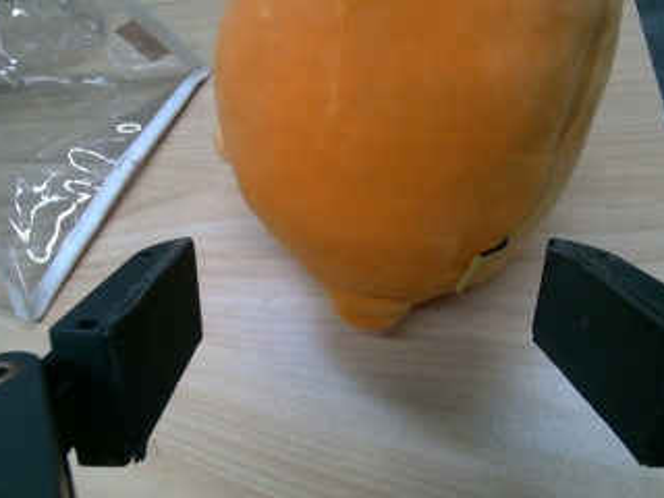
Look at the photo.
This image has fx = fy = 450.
(1) What's the distance to the spot at pixel x=281, y=86 from the camera position? Measure in inches. Leave out the unit.
Solution: 4.7
(2) From the spot at pixel x=310, y=65, how far is the spot at pixel x=324, y=416? Measure in inches. Leave out the unit.
Solution: 4.3
(3) Which one is farther, camera-wise: the spot at pixel x=206, y=370 or the spot at pixel x=588, y=272?
Solution: spot at pixel x=206, y=370
(4) Compute the depth of the spot at pixel x=223, y=438 in camera coordinates. Measure in inches. Leave out the unit.
Solution: 6.0
